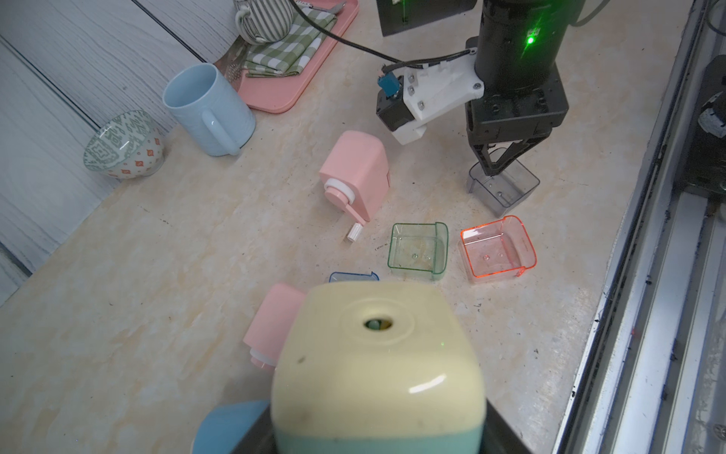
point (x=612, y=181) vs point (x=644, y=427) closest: Point (x=644, y=427)
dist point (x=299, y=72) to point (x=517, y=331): 49 cm
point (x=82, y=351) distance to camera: 31 cm
